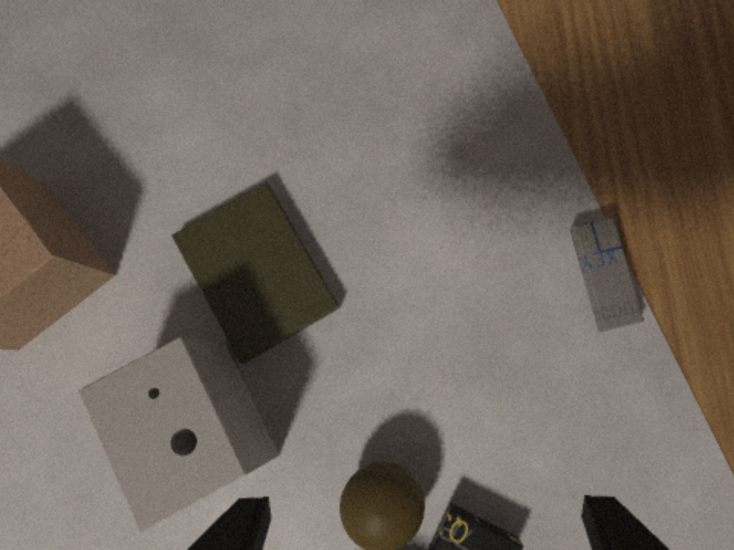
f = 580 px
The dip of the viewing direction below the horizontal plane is 79 degrees.
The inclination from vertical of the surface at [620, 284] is 90 degrees.
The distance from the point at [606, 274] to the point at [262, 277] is 177 mm.
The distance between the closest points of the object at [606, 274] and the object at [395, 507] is 119 mm.
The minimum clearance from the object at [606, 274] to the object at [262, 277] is 129 mm.
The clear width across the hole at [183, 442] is 11 mm.
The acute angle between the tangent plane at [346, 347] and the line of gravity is 90 degrees.
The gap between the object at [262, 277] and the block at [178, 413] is 4 mm.
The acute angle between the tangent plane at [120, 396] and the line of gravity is 90 degrees.
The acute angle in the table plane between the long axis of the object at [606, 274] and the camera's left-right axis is 78 degrees.
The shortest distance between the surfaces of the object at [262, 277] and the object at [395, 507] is 75 mm.
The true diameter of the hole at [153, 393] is 5 mm.
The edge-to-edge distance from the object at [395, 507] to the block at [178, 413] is 38 mm.
